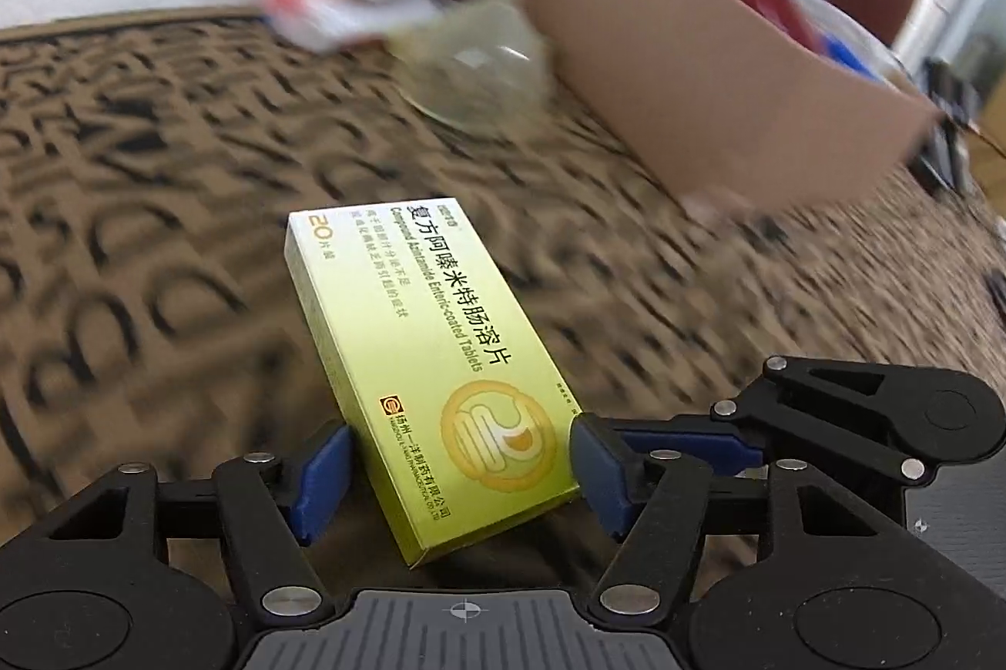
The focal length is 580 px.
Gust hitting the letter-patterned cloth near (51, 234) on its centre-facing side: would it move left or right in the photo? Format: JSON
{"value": "left"}
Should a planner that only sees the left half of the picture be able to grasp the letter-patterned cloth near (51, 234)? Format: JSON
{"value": "yes"}
